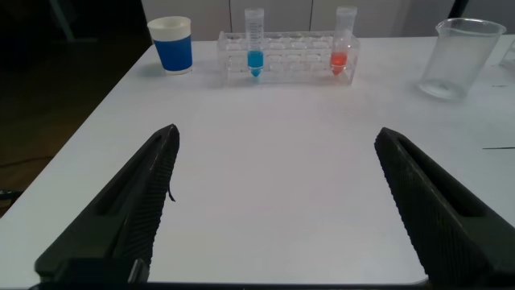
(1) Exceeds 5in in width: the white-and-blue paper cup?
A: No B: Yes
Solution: A
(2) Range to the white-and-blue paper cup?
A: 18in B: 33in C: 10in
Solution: A
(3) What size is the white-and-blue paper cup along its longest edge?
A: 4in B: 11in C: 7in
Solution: A
